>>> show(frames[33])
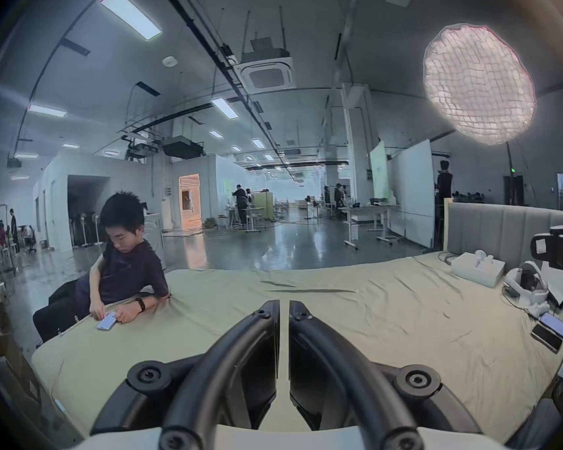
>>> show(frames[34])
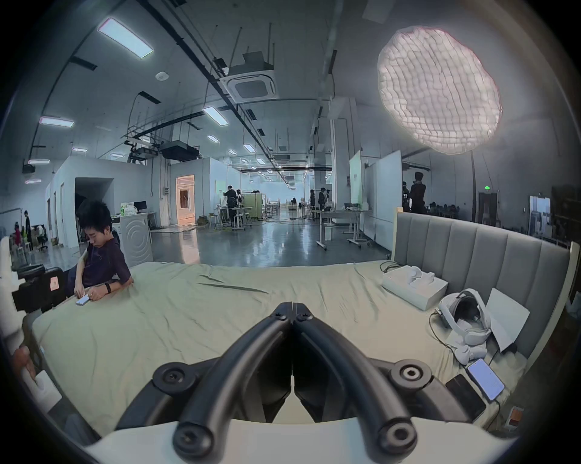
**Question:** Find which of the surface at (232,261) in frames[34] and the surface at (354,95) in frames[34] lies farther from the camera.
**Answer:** The surface at (354,95) in frames[34].

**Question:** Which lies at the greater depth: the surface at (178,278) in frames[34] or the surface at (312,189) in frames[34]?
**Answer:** The surface at (312,189) in frames[34].

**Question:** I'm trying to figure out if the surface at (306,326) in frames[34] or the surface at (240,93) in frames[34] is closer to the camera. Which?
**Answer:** The surface at (306,326) in frames[34].

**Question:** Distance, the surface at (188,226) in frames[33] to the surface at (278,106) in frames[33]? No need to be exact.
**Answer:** 589 centimeters.

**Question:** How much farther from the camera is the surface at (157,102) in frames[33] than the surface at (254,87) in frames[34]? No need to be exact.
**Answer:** 149 centimeters.

